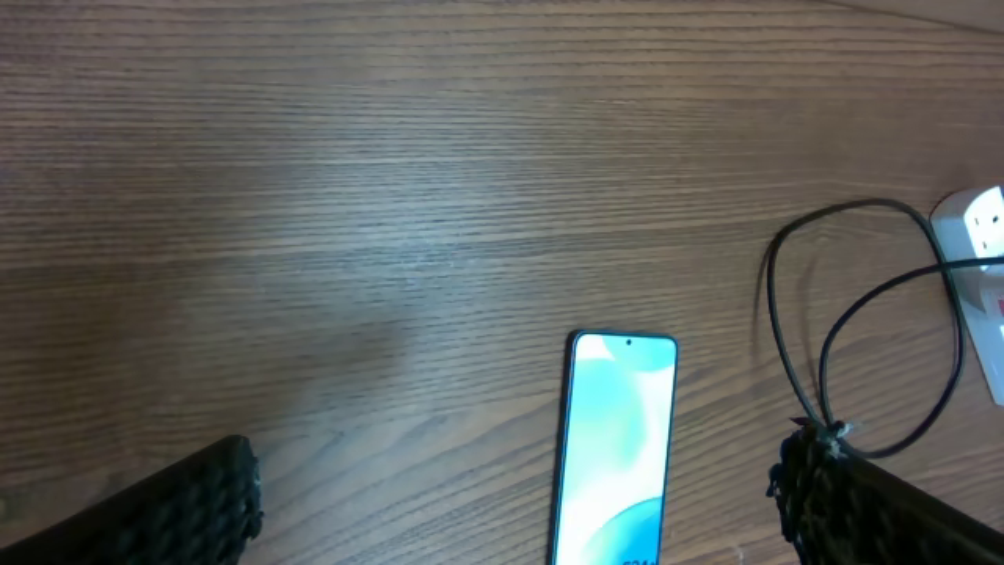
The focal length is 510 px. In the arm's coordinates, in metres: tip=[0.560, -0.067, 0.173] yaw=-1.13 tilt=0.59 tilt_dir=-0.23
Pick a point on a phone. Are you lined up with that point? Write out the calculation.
Phone: at (612, 470)
Going straight down, the gripper lands at: (366, 347)
Gap right in the picture: about 0.143 m
Gap up in the picture: about -0.079 m
Picture right, in the arm's axes = (cos(yaw), sin(yaw)) = (cos(-1.13), sin(-1.13)) = (0.427, -0.904)
Picture up, in the arm's axes = (-sin(yaw), cos(yaw)) = (0.904, 0.427)
Move = gap right * picture right + gap up * picture up = 0.143 * (0.427, -0.904) + (-0.079) * (0.904, 0.427) = (-0.010, -0.163) m
Target = tip + move = (0.560, -0.067) + (-0.010, -0.163) = (0.550, -0.230) m
Length of the move = sqrt((-0.010)^2 + (-0.163)^2) = 0.163 m
Lined up (within 0.02 m)? 0.163 >= 0.02, so no
